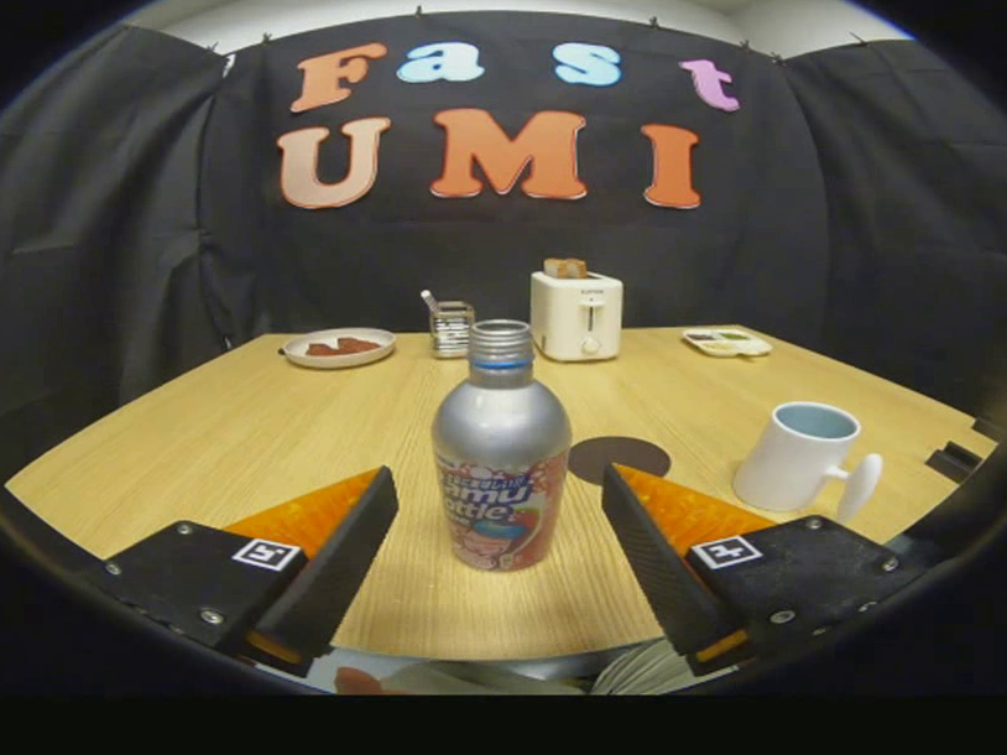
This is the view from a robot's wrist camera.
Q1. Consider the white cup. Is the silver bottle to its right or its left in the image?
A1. left

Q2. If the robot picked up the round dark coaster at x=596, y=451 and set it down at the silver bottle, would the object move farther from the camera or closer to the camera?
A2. closer

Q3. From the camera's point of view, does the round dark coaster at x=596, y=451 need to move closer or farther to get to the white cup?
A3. closer

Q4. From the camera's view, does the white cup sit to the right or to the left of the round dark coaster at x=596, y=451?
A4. right

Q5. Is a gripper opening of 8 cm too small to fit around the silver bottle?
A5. no

